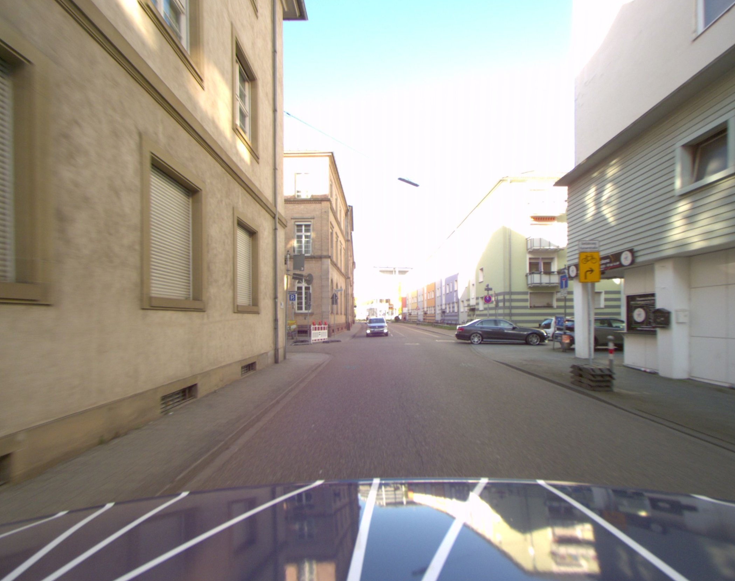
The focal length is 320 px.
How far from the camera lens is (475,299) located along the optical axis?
32.7m

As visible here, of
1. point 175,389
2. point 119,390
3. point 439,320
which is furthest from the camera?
point 439,320

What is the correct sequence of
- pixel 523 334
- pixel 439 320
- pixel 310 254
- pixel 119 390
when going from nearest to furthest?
pixel 119 390 → pixel 523 334 → pixel 310 254 → pixel 439 320

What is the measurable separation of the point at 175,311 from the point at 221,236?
2.31 metres

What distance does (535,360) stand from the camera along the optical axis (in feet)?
37.6

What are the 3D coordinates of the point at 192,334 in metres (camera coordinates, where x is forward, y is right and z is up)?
(5.66, -3.07, -0.79)

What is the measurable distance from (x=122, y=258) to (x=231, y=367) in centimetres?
358

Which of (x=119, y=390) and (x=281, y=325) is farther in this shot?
(x=281, y=325)

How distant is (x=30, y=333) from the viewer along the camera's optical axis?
121 inches

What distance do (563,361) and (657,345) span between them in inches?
126

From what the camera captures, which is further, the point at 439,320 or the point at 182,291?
the point at 439,320

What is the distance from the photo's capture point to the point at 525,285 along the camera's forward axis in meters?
24.9

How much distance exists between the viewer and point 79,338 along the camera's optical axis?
355cm

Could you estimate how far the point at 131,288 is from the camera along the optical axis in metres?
4.35

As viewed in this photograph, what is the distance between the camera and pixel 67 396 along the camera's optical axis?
11.0ft

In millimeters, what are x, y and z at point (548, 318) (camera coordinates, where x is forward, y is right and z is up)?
(24674, 14379, -2249)

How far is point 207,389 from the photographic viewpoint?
6.06 meters

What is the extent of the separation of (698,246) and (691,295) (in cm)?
145

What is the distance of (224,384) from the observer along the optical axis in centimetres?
670

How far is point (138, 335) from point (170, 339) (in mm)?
680

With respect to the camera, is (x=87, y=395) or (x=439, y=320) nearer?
(x=87, y=395)

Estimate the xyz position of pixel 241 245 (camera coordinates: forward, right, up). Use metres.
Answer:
(8.42, -3.23, 1.10)

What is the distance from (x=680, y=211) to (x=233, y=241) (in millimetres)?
10140
